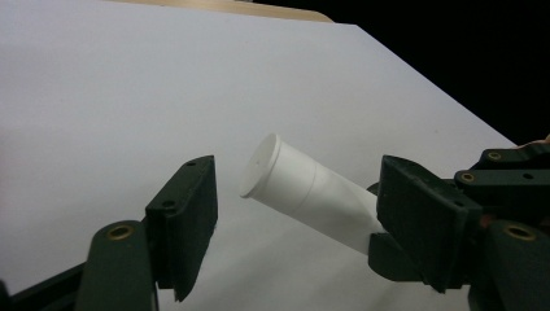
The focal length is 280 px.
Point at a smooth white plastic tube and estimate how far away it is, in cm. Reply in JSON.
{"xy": [287, 180], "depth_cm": 10.0}
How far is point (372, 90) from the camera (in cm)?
38.7
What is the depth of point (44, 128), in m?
0.168
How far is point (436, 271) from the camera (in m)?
0.072
